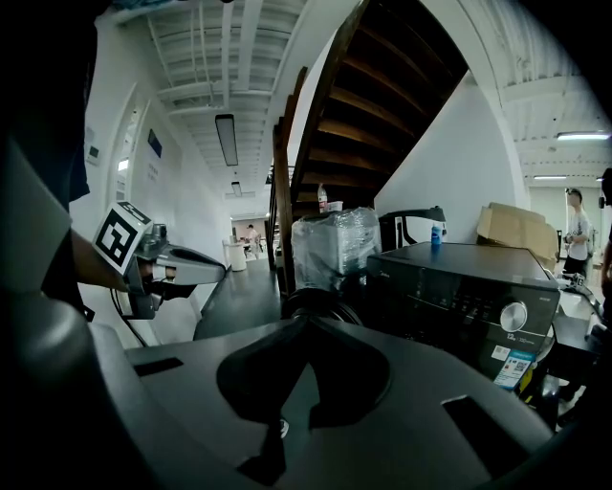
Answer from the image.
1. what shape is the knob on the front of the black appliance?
the knob is round.
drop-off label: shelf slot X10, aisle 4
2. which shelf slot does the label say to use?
the label says to use shelf slot X10.
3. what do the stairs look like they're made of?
dark wood
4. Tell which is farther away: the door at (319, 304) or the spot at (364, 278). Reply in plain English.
Farther: the spot at (364, 278)
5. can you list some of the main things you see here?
staircase, black appliance, cardboard box, blue bottle, plastic-wrapped item, people
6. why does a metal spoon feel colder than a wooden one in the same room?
metal carries heat away from your hand faster than wood does.
